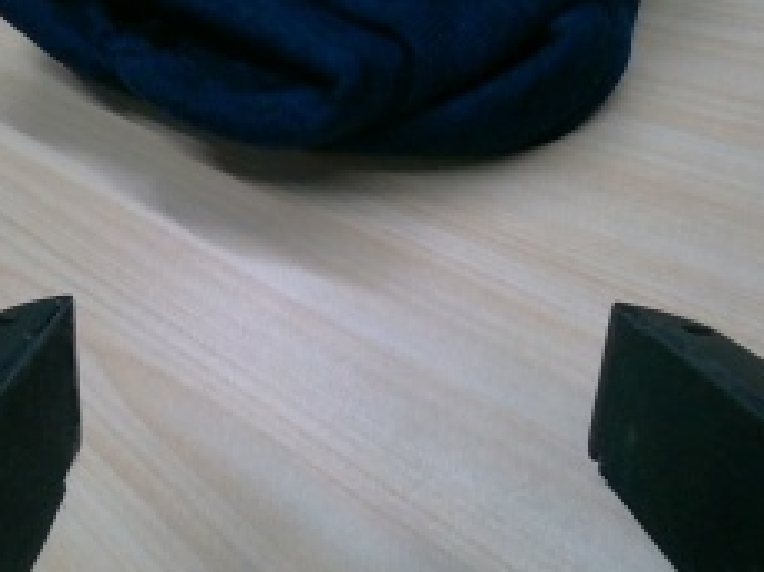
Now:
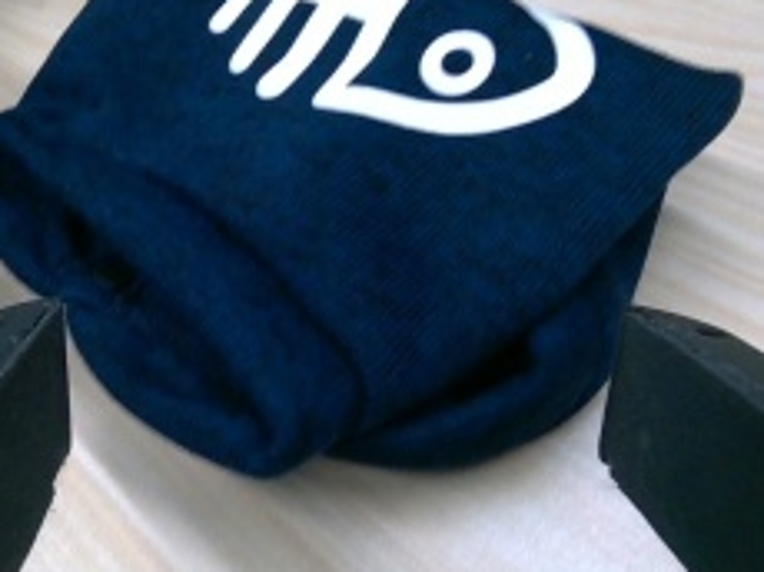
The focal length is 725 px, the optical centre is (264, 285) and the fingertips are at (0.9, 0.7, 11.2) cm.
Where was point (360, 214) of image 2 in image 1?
out of view
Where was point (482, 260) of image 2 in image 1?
out of view
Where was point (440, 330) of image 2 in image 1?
[472, 16]
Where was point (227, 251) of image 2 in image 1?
out of view
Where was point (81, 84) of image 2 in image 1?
out of view
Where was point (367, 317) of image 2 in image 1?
[407, 0]
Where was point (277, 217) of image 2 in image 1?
out of view
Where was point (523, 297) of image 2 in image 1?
out of view
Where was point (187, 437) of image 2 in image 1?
[246, 120]
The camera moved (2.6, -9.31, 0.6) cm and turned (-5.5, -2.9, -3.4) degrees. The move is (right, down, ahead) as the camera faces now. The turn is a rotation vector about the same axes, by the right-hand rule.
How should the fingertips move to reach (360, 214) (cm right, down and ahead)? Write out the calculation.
Same point in image 1: out of view, so can't triangulate
Depth ≈ 18.0 cm
Right of the camera = (x - centre x) × depth / focal length = (360 - 264) × 18.0 / 725 = 2.4 cm
Down from the camera = (y - centre y) × depth / focal length = (214 - 285) × 18.0 / 725 = -1.8 cm
From the fingertips = (right, down, depth) - fingertips = (2.4, -1.8, 18.0) - (0.9, 0.7, 11.2) = (1.5, -2.5, 6.8) cm
Between the fingers? no
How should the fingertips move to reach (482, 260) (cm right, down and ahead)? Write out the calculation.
Same point in image 1: out of view, so can't triangulate
Depth ≈ 17.3 cm
Right of the camera = (x - centre x) × depth / focal length = (482 - 264) × 17.3 / 725 = 5.2 cm
Down from the camera = (y - centre y) × depth / focal length = (260 - 285) × 17.3 / 725 = -0.6 cm
From the fingertips = (right, down, depth) - fingertips = (5.2, -0.6, 17.3) - (0.9, 0.7, 11.2) = (4.3, -1.3, 6.1) cm
Between the fingers? no
